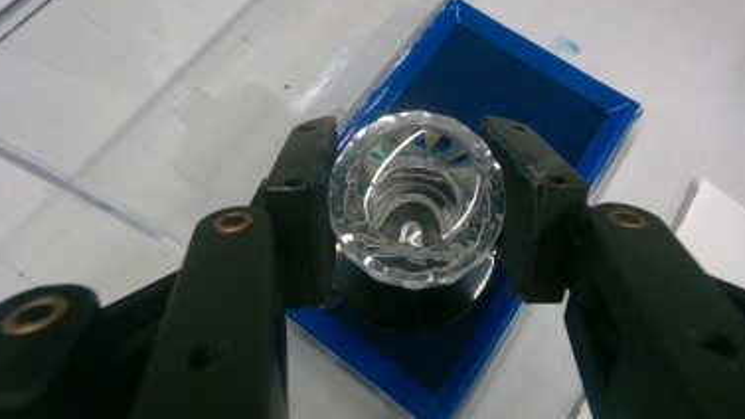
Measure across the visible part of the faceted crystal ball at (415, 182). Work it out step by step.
True size ~ 3.7 cm
Opposite edges: (415, 111), (415, 289)
Size in pixels = 289 - 111 = 178 px
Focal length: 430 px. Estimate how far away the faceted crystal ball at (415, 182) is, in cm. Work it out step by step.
Distance = focal length * true size / size in pixels = 430 * 3.7 / 178 = 8.9 cm
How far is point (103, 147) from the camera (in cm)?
16.5
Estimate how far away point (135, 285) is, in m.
0.15
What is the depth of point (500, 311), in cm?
13.4
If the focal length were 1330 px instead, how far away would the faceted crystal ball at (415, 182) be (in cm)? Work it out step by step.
Distance = focal length * true size / size in pixels = 1330 * 3.7 / 178 = 27.6 cm
